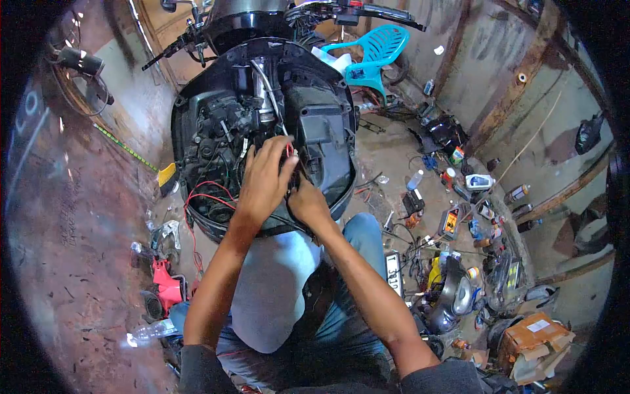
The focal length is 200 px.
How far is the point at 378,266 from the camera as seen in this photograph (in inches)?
19.43

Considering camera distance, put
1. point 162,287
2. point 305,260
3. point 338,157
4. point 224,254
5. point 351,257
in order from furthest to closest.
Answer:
point 162,287, point 305,260, point 338,157, point 351,257, point 224,254

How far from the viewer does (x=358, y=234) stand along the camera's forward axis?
0.51 meters

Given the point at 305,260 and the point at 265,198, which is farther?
the point at 305,260

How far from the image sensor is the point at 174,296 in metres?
0.77

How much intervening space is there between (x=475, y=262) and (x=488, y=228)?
8.98 inches

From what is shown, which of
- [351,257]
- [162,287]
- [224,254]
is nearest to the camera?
[224,254]

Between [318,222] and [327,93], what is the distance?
283 millimetres

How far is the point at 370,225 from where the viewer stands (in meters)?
0.53

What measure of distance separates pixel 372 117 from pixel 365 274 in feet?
4.84

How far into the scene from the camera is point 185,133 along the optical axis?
33.1 cm

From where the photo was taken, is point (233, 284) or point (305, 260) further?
point (305, 260)

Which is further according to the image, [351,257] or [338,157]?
[338,157]

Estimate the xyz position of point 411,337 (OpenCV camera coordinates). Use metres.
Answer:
(0.153, 0.222, 0.236)

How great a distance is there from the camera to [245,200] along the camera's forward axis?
321 millimetres

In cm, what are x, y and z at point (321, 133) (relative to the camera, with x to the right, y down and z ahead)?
(1.3, -13.2, 39.9)

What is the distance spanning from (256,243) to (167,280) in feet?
2.75

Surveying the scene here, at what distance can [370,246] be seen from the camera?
49.6cm

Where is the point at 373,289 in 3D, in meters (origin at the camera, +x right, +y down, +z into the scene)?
(0.097, 0.150, 0.298)

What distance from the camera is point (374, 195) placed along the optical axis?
1161mm

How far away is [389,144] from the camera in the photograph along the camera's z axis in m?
1.34

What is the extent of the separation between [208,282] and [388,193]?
1085mm

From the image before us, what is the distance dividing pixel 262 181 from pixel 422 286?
0.98m
